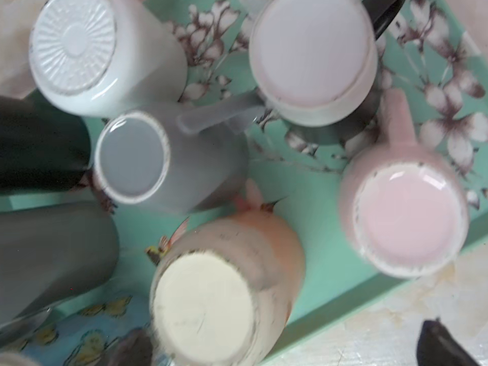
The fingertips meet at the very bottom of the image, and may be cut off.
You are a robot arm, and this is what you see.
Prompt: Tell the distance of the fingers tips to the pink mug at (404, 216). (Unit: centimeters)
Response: 8 centimeters.

